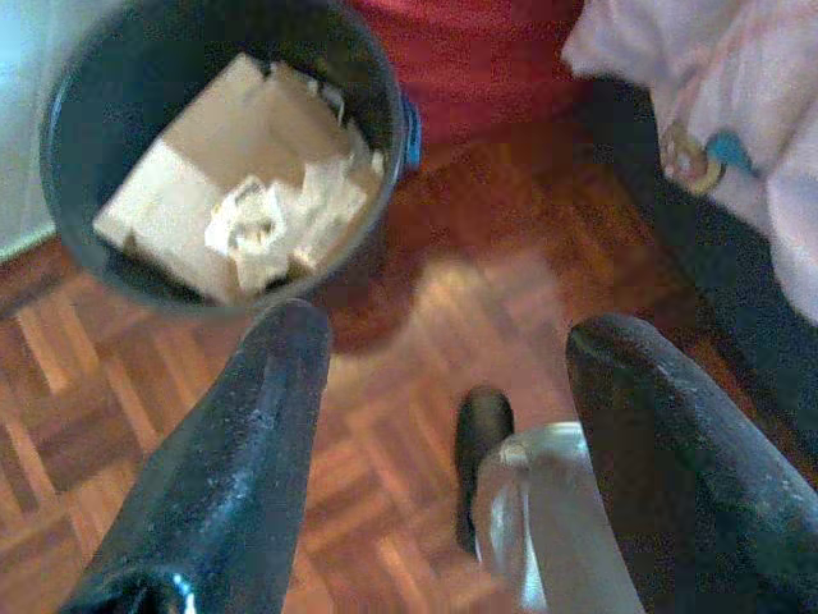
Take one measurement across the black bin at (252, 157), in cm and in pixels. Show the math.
True span ≈ 30.1 cm
Edges: (41, 157), (403, 157)
Span in the image = 403 − 41 = 362 px
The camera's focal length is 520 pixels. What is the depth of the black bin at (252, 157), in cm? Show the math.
Distance = focal length × true span / span in the image = 520 × 30.1 / 362 = 43.2 cm
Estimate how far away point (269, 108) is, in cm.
49.9
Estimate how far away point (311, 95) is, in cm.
50.9
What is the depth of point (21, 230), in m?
0.676
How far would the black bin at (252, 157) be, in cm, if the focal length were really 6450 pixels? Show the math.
Distance = focal length × true span / span in the image = 6450 × 30.1 / 362 = 536.3 cm
